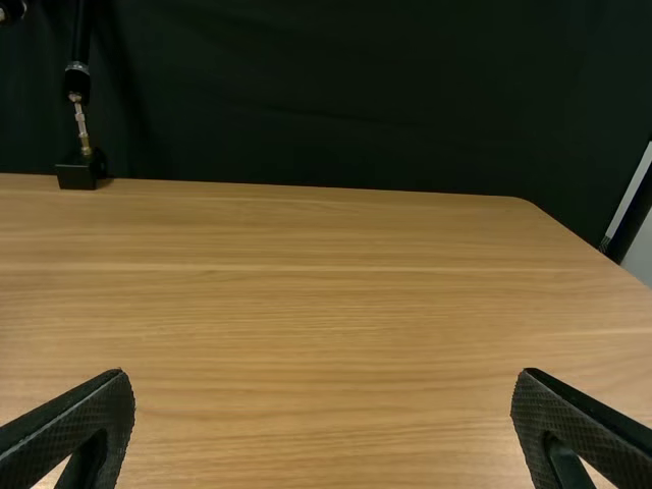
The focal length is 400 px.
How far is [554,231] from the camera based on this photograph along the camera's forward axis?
1.898 ft

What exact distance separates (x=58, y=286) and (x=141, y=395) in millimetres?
161

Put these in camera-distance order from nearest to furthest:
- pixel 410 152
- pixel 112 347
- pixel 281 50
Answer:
pixel 112 347
pixel 281 50
pixel 410 152

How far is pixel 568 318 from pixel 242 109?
54.5cm

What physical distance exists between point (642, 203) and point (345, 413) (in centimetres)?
76.4

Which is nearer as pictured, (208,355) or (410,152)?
(208,355)

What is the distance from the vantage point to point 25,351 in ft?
0.960

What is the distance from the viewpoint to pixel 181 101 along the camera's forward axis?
2.093 feet

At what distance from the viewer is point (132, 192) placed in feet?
1.796

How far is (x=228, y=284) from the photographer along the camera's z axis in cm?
38.8

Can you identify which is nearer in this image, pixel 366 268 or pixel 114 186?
pixel 366 268

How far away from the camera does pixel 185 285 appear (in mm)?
380

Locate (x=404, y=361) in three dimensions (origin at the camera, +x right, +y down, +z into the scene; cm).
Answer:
(7.0, 9.5, 32.5)

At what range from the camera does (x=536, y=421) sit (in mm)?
84

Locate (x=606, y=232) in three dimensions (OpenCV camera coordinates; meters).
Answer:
(0.601, -0.028, 0.819)

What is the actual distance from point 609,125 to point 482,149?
23.4 cm

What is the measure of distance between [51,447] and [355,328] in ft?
0.975

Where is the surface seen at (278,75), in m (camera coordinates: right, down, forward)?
(-0.066, -0.272, 0.629)

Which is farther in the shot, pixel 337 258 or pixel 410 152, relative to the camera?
pixel 410 152

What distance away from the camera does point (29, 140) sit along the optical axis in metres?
0.620

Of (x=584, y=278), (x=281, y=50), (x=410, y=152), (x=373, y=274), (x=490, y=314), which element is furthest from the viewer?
(x=410, y=152)

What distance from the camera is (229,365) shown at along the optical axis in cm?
30.2

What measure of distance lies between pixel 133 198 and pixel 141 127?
18.5 centimetres
